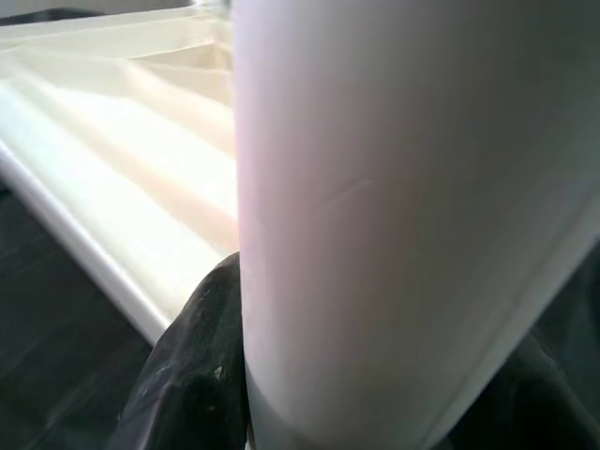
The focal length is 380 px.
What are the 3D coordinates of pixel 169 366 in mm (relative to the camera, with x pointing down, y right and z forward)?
(22, -20, 57)

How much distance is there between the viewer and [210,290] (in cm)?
6.8

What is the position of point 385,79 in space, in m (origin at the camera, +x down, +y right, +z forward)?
(-0.017, 0.010, 0.045)

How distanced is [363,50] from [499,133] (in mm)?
19

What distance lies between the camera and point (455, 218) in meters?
0.049

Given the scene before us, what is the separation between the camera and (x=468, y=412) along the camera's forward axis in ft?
0.200

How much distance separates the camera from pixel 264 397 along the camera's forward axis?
2.37 inches

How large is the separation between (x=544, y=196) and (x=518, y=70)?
0.056ft

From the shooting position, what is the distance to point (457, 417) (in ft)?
0.201

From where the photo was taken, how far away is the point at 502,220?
0.050 m

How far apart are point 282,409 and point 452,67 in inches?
2.08

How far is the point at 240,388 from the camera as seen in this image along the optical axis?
0.060m

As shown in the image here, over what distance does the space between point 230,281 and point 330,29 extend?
44 mm

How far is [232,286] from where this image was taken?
6.7 cm

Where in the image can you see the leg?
(393, 216)
